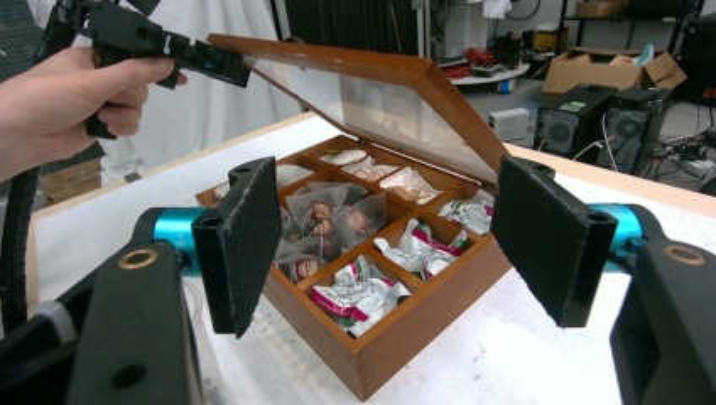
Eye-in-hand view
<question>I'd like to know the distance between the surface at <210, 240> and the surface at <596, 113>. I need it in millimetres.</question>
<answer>About 1736 mm</answer>
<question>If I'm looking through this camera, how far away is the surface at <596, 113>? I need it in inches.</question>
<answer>About 57.3 in</answer>
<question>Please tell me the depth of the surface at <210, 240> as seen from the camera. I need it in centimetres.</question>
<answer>About 7.3 cm</answer>
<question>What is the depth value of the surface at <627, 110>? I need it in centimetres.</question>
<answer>About 143.2 cm</answer>
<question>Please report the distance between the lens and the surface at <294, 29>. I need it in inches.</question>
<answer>About 72.0 in</answer>
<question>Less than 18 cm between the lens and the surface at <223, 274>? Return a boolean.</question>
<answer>True</answer>
